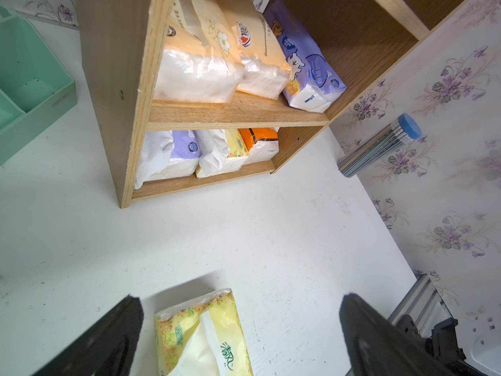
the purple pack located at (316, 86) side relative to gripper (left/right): right
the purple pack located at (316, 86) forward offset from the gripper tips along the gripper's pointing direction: 0.254 m
